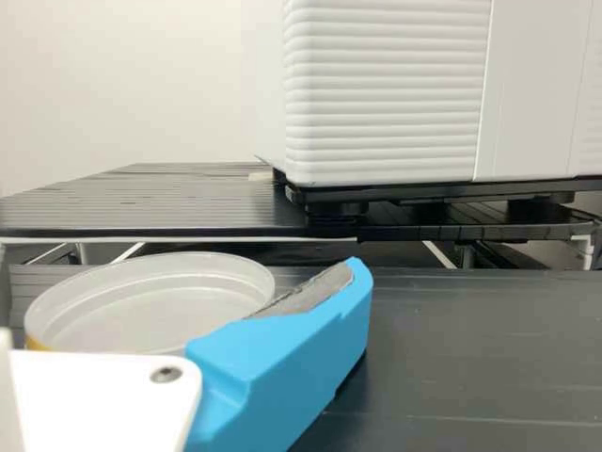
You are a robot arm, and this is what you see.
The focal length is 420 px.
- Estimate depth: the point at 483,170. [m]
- The point at 483,170 sits about 0.298 m away.
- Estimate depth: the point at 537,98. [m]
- The point at 537,98 sits about 0.282 m away.
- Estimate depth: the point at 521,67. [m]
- The point at 521,67 sits about 0.273 m away.
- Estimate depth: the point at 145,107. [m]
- The point at 145,107 sits about 0.899 m away.
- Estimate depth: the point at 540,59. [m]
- The point at 540,59 sits about 0.272 m away.
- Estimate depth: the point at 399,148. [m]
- The point at 399,148 sits about 0.286 m away.
